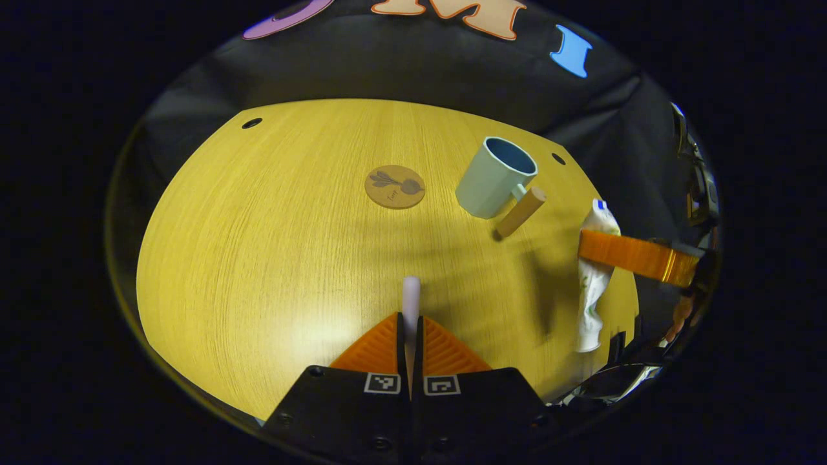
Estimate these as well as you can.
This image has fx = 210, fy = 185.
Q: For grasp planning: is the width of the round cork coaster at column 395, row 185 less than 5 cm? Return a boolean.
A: False
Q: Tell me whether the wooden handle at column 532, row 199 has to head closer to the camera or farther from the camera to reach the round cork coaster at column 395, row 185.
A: farther
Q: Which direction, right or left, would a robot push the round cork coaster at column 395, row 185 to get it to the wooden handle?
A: right
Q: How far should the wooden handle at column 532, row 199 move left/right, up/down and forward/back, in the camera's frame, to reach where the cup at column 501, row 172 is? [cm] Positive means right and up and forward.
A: -2.2, +3.8, +2.5
